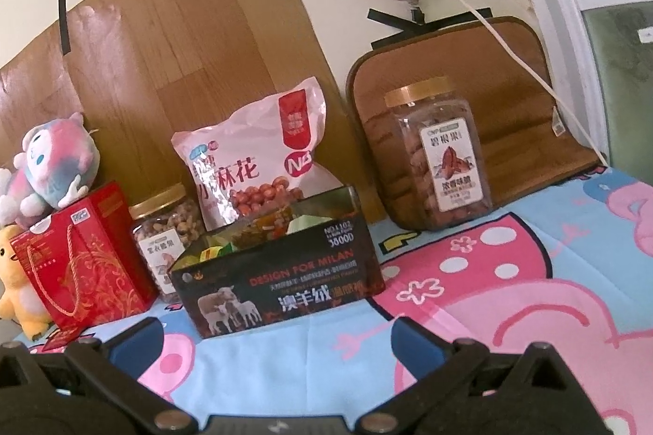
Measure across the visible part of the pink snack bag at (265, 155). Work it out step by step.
Actual size ~ 19.8 cm
Endpoints: (195, 184), (324, 132)
Size in the image = sqrt((324 - 195)**2 + (184 - 132)**2) = 139 px
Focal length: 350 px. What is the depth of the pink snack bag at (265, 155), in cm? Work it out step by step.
Depth = focal length * actual size / size in the image = 350 * 19.8 / 139 = 49.9 cm
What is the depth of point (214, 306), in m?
0.35
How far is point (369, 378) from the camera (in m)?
0.23
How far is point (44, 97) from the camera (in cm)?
51.7
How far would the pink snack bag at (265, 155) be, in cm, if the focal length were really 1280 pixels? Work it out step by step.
Depth = focal length * actual size / size in the image = 1280 * 19.8 / 139 = 182.3 cm
